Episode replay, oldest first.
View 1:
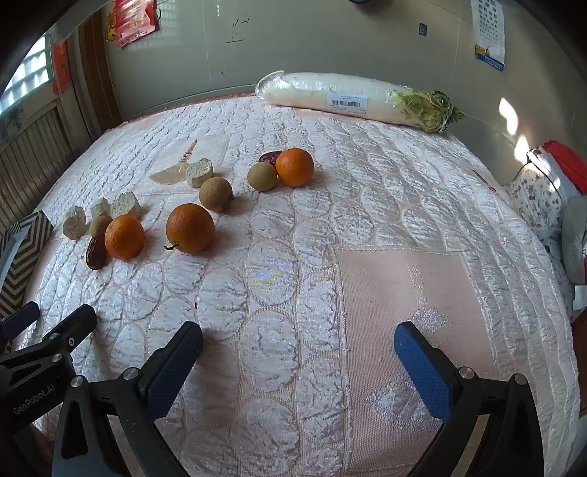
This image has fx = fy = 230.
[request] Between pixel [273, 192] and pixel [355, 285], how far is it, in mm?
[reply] Straight line: 101 mm.
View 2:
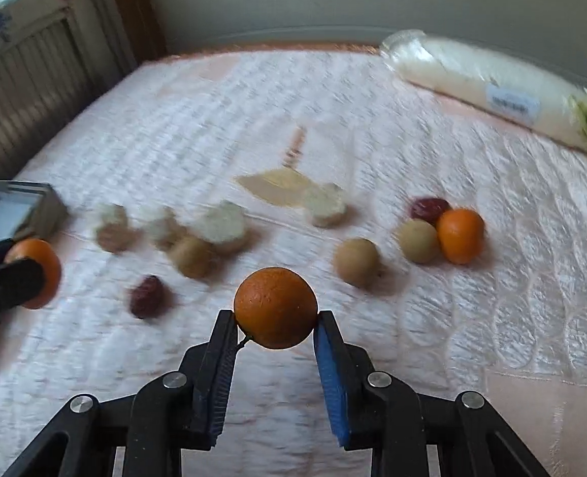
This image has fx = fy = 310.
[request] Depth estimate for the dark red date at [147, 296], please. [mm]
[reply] Looks like 167 mm.
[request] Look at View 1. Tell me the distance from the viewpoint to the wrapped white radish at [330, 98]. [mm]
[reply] The wrapped white radish at [330, 98] sits about 269 mm away.
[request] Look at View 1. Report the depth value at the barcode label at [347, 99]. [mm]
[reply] Approximately 263 mm.
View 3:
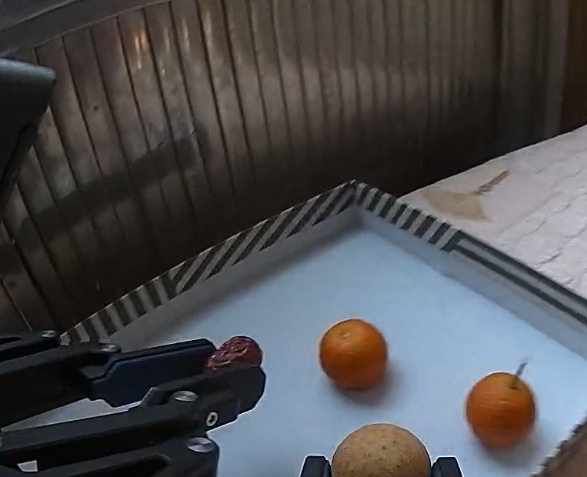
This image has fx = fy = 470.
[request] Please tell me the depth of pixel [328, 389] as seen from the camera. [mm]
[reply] Pixel [328, 389] sits about 229 mm away.
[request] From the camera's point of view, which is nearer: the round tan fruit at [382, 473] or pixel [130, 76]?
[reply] Should be the round tan fruit at [382, 473].
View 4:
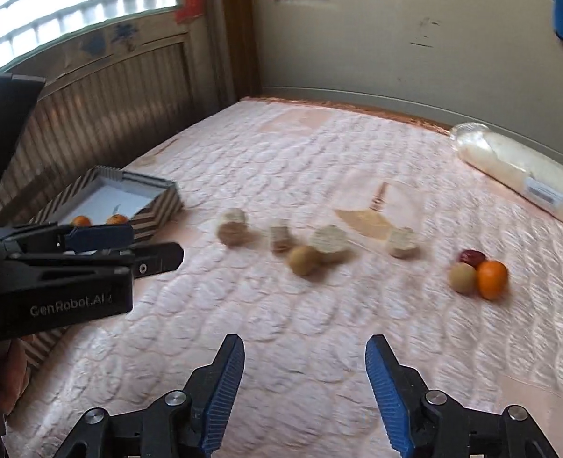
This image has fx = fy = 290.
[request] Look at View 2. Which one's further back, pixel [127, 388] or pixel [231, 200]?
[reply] Pixel [231, 200], it's more distant.
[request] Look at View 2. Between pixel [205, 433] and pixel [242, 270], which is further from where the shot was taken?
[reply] Pixel [242, 270] sits farther back.
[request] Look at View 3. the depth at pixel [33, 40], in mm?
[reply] Roughly 289 mm.
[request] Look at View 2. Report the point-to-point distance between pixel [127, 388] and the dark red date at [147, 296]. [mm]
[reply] 56 mm or so.
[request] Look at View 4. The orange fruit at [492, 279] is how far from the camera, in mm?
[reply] I'd say 181 mm.
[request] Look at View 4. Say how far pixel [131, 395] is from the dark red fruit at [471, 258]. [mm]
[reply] About 296 mm.
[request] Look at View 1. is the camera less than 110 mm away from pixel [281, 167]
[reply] nope
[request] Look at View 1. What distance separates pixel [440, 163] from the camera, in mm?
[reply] Depth: 211 mm.
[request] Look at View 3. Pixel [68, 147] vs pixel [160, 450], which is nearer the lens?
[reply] Looks like pixel [160, 450].
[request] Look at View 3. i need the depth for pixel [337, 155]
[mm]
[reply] Roughly 495 mm.
